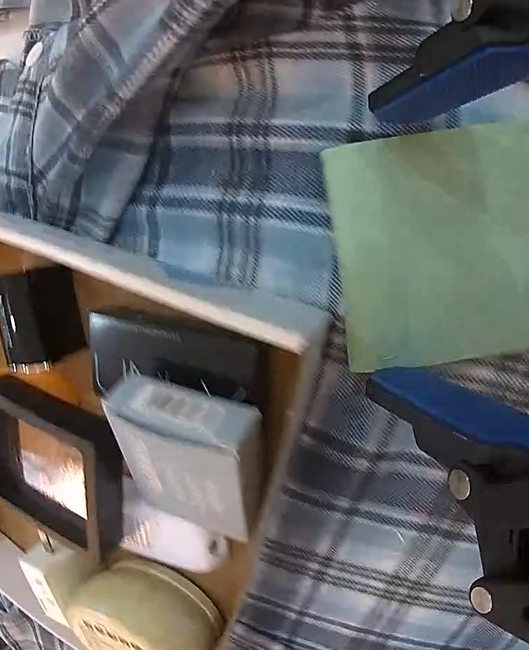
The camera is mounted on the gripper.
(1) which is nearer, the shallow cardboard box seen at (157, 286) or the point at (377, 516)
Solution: the shallow cardboard box seen at (157, 286)
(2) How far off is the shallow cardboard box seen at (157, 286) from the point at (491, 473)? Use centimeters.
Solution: 9.3 centimeters
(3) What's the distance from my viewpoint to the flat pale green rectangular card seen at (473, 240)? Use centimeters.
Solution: 11.4 centimeters
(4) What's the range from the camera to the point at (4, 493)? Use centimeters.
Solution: 17.3 centimeters
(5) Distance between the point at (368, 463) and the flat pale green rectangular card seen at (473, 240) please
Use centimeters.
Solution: 8.4 centimeters
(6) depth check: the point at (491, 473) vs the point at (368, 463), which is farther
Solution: the point at (368, 463)
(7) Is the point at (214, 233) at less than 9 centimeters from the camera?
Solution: no
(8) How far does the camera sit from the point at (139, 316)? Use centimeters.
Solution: 15.4 centimeters
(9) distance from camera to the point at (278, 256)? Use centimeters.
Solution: 14.4 centimeters
